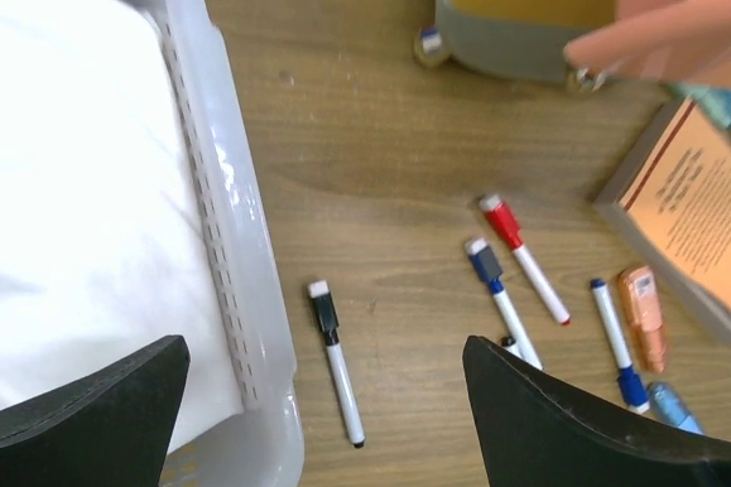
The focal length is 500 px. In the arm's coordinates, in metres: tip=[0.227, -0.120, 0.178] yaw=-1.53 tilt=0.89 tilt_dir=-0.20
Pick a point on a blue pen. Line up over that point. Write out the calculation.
Blue pen: pixel (481, 255)
Where the gripper would land: (289, 330)
Offset right in the picture: about 0.146 m
Offset up in the picture: about 0.037 m
Picture right, in the arm's axes = (cos(yaw), sin(yaw)) = (cos(-1.53), sin(-1.53)) = (0.041, -0.999)
Picture up, in the arm's axes = (-sin(yaw), cos(yaw)) = (0.999, 0.041)
Move = offset right * picture right + offset up * picture up = 0.146 * (0.041, -0.999) + 0.037 * (0.999, 0.041) = (0.043, -0.144) m
Goal = tip + move = (0.227, -0.120) + (0.043, -0.144) = (0.270, -0.264) m
Distance to move = sqrt(0.043^2 + (-0.144)^2) = 0.150 m
Lined up before the move (within 0.02 m)? 0.150 >= 0.02, so no
